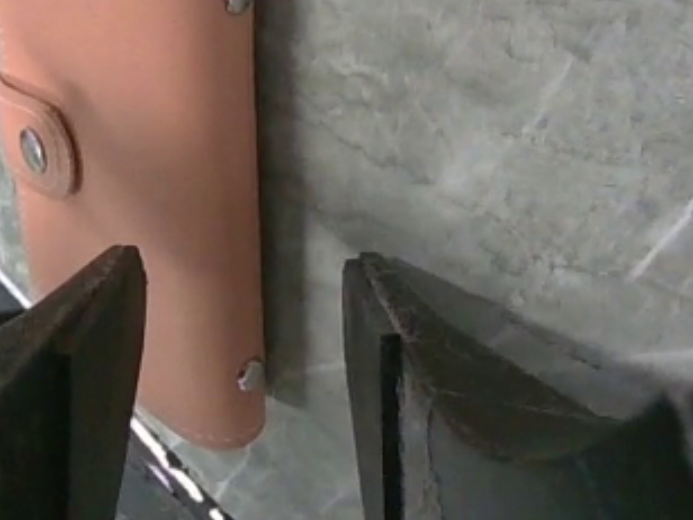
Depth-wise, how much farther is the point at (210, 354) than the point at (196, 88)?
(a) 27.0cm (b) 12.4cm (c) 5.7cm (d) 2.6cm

d

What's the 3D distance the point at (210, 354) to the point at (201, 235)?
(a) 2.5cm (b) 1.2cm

a

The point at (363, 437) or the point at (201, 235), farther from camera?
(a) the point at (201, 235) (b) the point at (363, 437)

a

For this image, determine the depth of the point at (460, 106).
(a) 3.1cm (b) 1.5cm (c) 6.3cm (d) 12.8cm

d

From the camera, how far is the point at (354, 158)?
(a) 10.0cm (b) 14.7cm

b

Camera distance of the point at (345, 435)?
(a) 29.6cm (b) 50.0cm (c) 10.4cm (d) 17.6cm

d

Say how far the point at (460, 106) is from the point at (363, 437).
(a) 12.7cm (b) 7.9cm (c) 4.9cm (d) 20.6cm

c

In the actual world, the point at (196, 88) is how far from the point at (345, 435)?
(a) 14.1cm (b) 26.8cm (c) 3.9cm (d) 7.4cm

d

